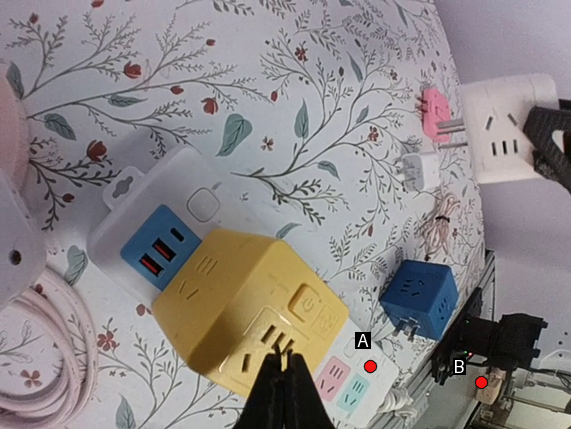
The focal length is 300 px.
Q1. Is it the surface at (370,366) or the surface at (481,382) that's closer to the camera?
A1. The surface at (370,366)

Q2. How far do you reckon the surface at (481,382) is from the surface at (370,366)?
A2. About 646 mm

